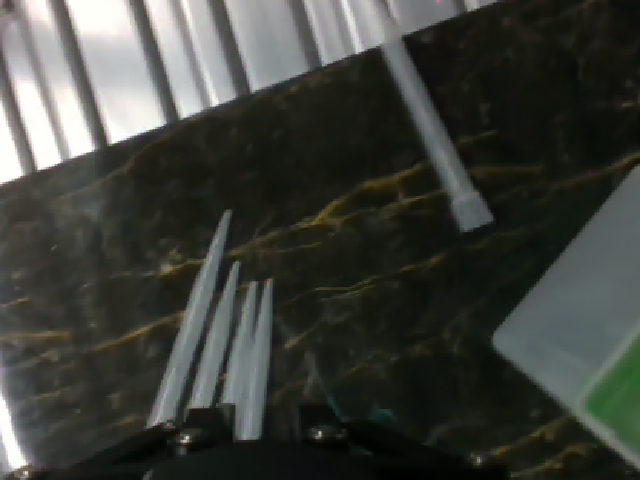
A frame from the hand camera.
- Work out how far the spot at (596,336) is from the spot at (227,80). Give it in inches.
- 8.3 in
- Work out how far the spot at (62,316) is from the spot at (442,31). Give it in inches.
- 9.6 in
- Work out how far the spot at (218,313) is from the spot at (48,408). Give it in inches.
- 4.0 in
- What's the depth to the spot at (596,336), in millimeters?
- 254 mm
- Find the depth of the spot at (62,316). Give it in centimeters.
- 35.4 cm
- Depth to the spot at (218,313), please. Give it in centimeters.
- 35.4 cm
